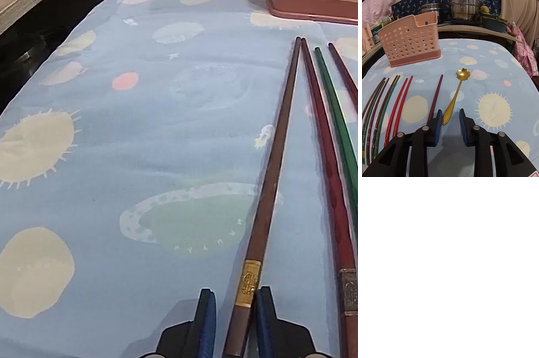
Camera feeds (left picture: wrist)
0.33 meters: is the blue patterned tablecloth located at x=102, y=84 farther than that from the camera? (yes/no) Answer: no
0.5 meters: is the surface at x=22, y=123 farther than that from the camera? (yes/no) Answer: no
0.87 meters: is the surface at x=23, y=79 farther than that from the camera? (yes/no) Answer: no
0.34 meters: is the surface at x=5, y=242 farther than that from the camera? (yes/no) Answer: no
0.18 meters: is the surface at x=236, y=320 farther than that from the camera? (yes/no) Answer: no
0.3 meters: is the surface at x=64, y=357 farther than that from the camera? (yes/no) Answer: no
